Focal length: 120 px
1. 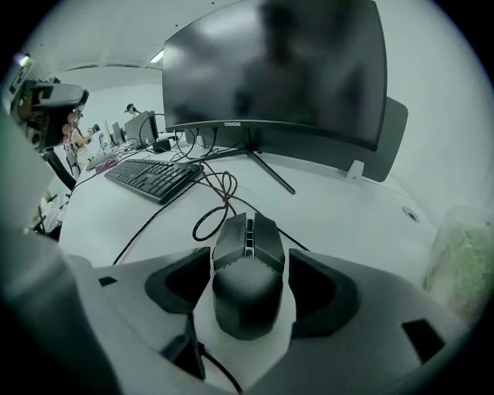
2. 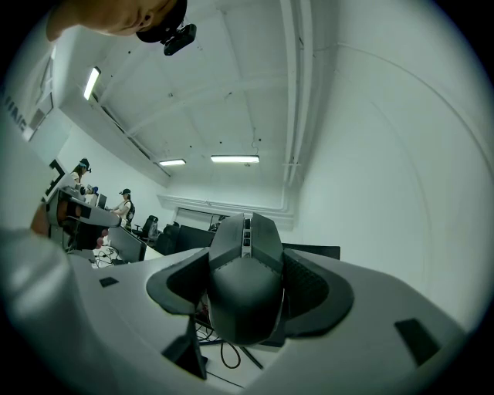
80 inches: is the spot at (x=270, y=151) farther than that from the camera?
Yes
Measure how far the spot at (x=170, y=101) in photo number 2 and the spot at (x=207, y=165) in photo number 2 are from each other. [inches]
94.9
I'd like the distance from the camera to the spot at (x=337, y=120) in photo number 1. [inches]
6.3
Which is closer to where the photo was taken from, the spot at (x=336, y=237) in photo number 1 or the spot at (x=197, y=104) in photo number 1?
spot at (x=336, y=237) in photo number 1
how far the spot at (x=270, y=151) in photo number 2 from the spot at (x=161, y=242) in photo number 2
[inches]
118.8
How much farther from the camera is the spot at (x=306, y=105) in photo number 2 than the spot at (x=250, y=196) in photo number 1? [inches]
37.9
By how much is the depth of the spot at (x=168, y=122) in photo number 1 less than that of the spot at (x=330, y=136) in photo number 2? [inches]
32.0
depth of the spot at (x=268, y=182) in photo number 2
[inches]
144.7
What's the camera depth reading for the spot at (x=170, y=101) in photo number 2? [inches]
74.9
